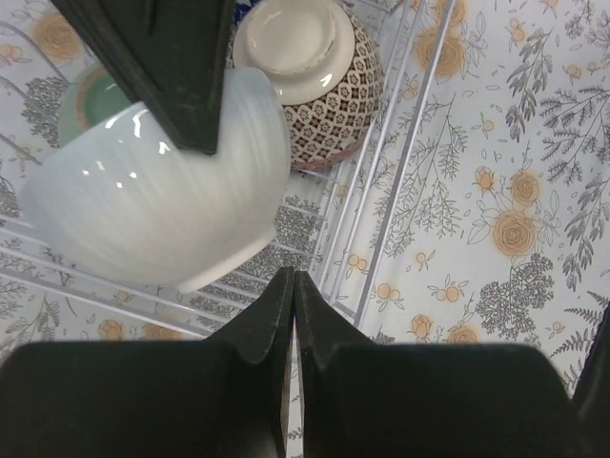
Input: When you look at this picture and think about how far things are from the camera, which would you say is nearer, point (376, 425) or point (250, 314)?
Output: point (376, 425)
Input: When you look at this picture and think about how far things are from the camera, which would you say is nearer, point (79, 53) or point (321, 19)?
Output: point (321, 19)
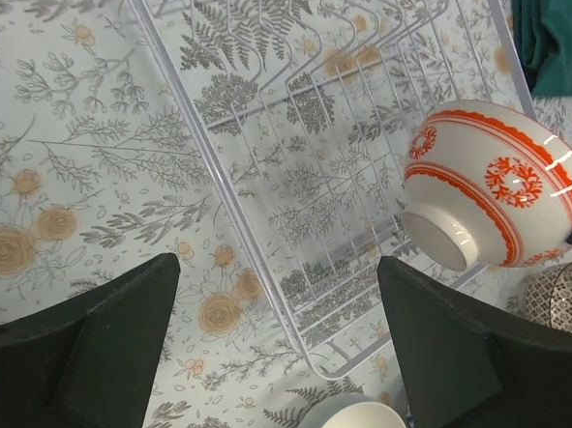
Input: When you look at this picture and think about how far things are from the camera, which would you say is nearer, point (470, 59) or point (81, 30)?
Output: point (81, 30)
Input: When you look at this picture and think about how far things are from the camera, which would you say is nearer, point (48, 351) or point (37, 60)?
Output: point (48, 351)
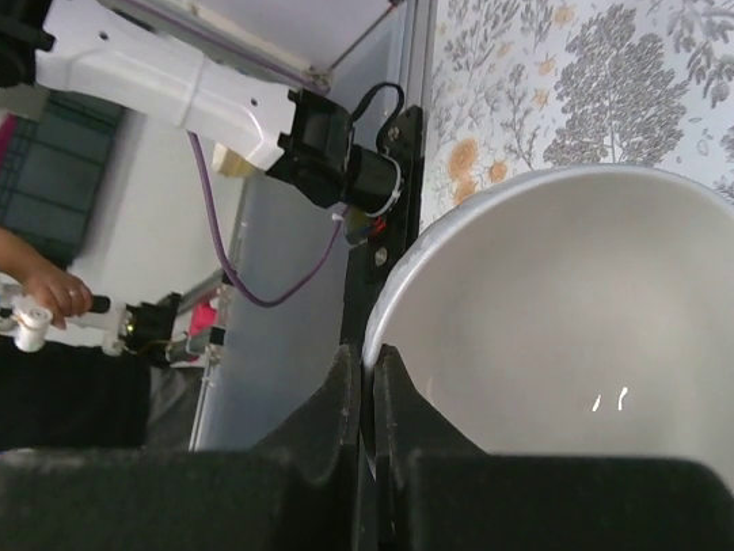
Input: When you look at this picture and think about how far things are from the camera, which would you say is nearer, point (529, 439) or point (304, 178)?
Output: point (529, 439)
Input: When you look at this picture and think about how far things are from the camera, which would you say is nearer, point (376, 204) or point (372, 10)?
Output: point (376, 204)
